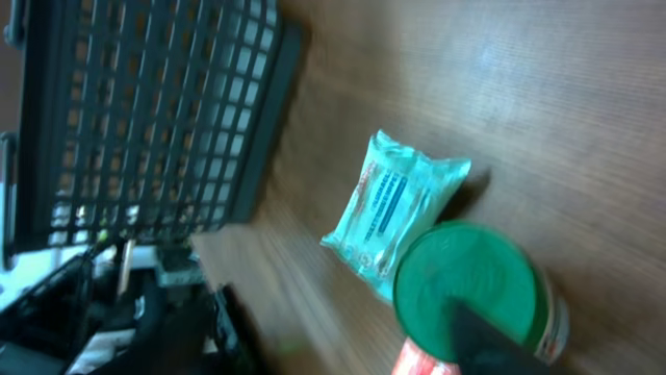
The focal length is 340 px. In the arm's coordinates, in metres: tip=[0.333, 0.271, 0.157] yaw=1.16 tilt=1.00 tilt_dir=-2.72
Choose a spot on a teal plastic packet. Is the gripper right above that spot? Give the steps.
Teal plastic packet: pixel (408, 185)
Where the gripper would land: (411, 297)
Offset right in the picture ≈ -0.069 m
Offset up in the picture ≈ 0.061 m
Picture right, in the arm's axes = (cos(yaw), sin(yaw)) = (cos(1.16), sin(1.16)) = (0.399, 0.917)
Picture up, in the arm's axes = (-sin(yaw), cos(yaw)) = (-0.917, 0.399)
Move = offset right × picture right + offset up × picture up = -0.069 × (0.399, 0.917) + 0.061 × (-0.917, 0.399) = (-0.083, -0.039) m
Goal = tip + move = (0.333, 0.271) + (-0.083, -0.039) = (0.250, 0.232) m
Length of the move = √((-0.083)² + (-0.039)²) = 0.092 m
Lined up (within 0.02 m)? 0.092 ≥ 0.02, so no
